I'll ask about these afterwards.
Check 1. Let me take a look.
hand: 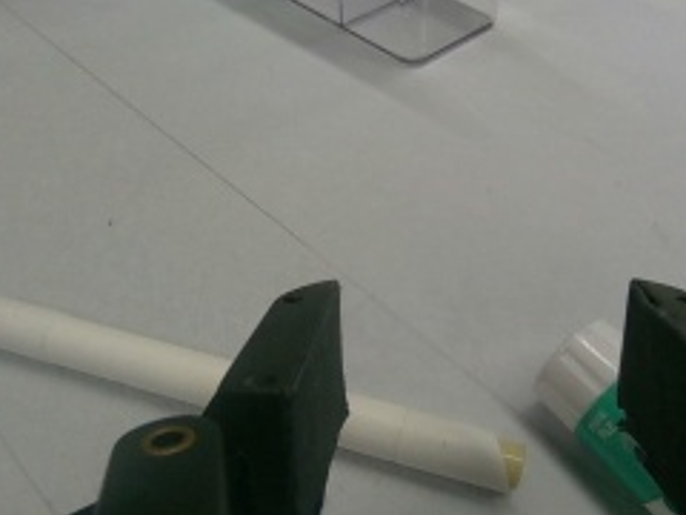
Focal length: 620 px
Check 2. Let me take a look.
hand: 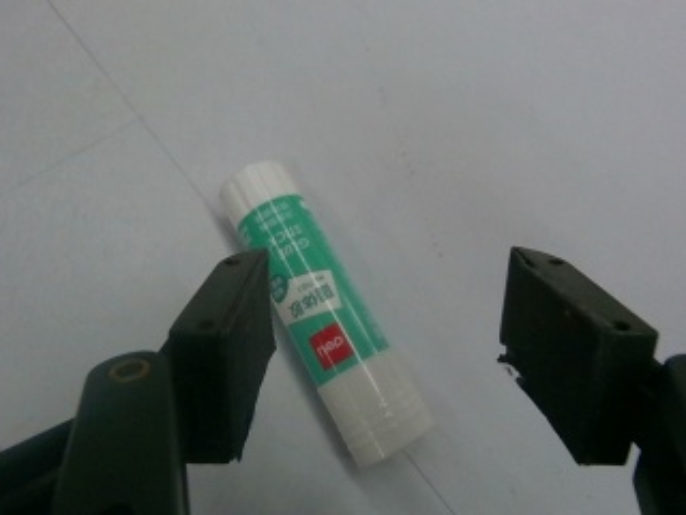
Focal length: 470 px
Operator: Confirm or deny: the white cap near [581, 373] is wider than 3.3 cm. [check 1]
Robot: No
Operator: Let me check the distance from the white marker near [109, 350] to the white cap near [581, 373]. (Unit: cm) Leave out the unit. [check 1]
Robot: 11.3
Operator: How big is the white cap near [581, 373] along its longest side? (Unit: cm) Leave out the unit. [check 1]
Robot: 2.4
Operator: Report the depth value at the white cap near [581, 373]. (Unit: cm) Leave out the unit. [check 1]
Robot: 14.1
